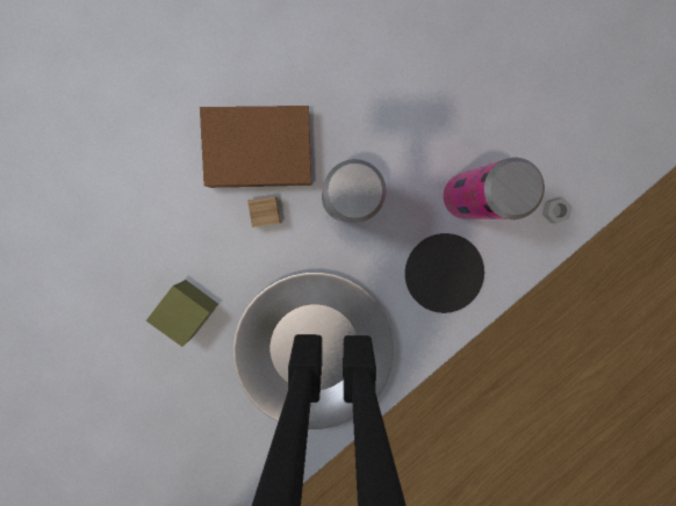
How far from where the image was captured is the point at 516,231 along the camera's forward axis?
0.518m

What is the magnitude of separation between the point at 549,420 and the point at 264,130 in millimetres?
1223

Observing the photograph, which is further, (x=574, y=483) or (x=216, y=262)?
(x=574, y=483)

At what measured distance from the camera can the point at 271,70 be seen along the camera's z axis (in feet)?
1.613

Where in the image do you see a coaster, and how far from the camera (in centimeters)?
(444,273), 51.4 centimeters

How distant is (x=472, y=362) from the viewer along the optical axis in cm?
125.0

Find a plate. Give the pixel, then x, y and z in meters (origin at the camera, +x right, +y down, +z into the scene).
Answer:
(308, 313), at (-0.034, 0.069, 0.510)

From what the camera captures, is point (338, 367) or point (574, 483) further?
point (574, 483)

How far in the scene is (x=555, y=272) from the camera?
1241 millimetres

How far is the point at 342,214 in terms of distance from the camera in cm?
37.4

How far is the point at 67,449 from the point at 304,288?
1.080ft

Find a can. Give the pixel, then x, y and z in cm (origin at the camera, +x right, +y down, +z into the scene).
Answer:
(353,192), at (1.3, -5.1, 37.3)

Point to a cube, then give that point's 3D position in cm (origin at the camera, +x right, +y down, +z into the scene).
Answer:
(264, 211), at (-7.8, -4.4, 47.4)

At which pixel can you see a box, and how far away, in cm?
(256, 146), 46.6 cm

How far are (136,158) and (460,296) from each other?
394 millimetres

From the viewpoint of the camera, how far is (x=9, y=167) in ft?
1.598

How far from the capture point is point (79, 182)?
1.613ft

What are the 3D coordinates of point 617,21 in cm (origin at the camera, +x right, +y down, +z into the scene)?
(31.7, -26.3, 50.5)

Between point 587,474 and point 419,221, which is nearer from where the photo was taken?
point 419,221

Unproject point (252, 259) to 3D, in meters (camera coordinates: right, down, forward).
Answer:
(-0.096, 0.007, 0.507)

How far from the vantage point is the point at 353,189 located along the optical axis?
372mm

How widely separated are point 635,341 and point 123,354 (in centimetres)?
134.0

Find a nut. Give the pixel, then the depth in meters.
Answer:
[563, 208], 0.511 meters
